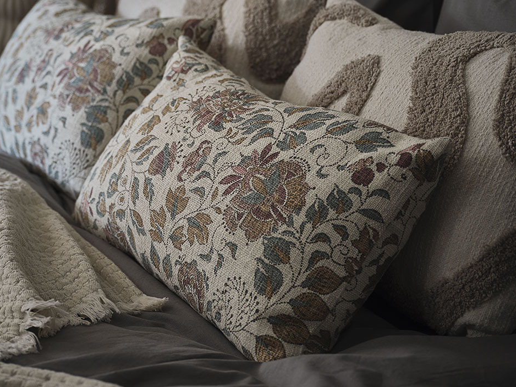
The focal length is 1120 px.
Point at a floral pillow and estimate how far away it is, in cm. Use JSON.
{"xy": [257, 205], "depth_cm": 189.0}
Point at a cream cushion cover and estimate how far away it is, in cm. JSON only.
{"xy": [239, 20], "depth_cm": 253.0}
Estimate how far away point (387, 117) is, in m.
2.019
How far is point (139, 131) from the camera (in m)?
2.149
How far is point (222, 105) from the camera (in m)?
2.066
